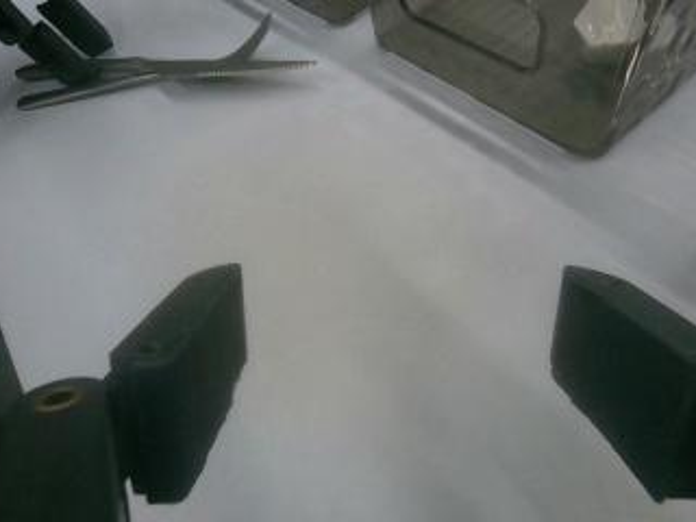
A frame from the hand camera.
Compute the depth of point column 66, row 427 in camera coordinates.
Roughly 59 millimeters.
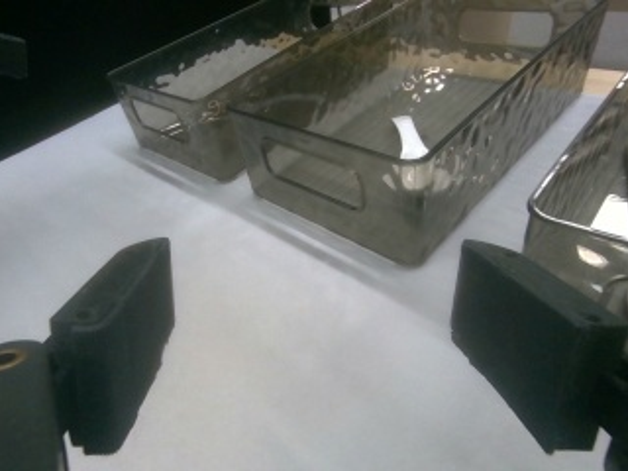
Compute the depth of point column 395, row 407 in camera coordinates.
Roughly 200 millimeters.
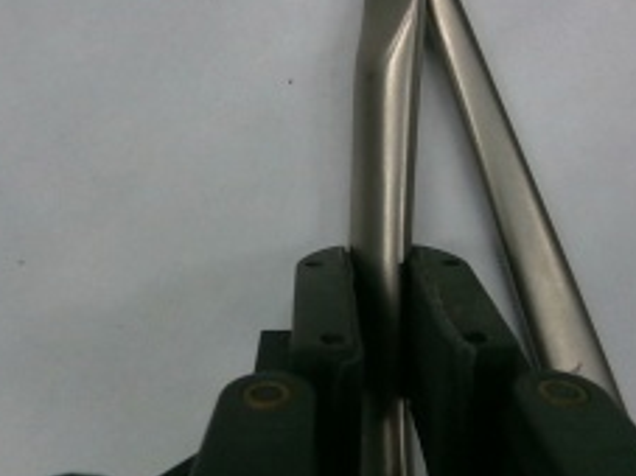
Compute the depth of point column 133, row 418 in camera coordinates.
Roughly 111 millimeters.
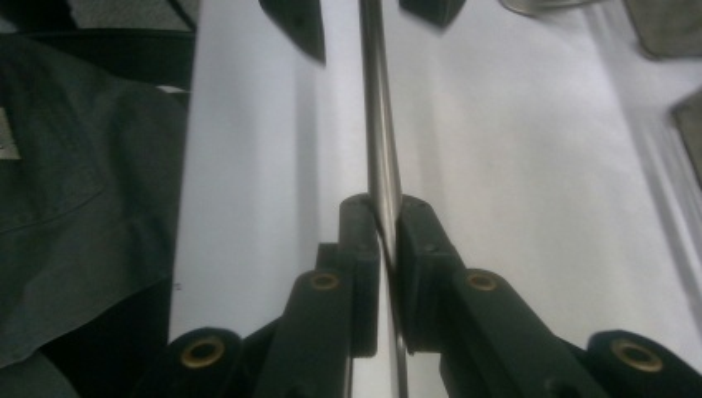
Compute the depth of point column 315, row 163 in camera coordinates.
Roughly 167 millimeters.
